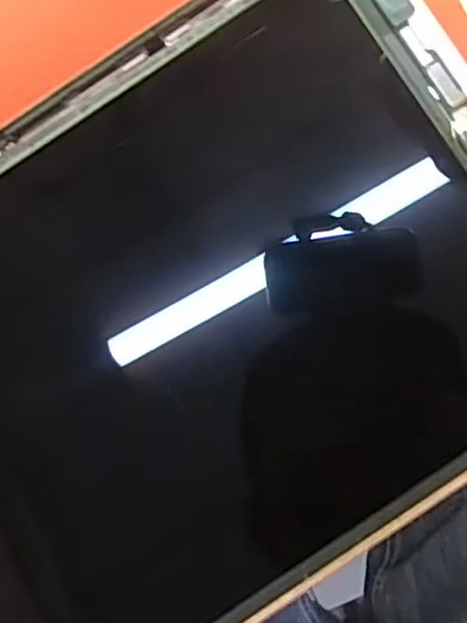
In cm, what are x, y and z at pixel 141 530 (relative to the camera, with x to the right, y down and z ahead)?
(-15.1, 36.4, 118.6)

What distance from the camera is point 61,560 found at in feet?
3.662

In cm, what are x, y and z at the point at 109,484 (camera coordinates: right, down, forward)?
(-20.2, 28.2, 116.0)

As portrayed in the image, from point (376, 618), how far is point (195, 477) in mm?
784

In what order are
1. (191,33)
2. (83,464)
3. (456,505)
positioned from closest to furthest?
(191,33)
(456,505)
(83,464)

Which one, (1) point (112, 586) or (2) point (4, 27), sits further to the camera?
(1) point (112, 586)

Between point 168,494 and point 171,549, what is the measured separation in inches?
3.54

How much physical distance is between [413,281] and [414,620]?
0.211 meters

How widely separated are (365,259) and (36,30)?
0.897 ft

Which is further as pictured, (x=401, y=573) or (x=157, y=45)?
(x=401, y=573)

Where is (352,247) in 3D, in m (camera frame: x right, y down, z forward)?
(0.079, -0.043, 0.442)

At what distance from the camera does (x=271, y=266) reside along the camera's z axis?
17.89 inches

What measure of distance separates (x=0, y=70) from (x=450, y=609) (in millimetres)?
381

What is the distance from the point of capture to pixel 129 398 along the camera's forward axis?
116.4 centimetres

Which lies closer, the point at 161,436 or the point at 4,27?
the point at 4,27

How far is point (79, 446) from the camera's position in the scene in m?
1.128

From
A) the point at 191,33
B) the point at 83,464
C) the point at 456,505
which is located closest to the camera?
the point at 191,33

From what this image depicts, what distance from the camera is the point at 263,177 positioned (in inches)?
36.42

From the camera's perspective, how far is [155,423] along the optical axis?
1192 mm

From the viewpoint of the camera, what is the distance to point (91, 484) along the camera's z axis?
1144mm

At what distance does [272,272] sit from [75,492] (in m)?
0.792

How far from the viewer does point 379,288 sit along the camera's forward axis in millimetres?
450

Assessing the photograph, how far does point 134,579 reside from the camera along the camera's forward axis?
3.837 ft
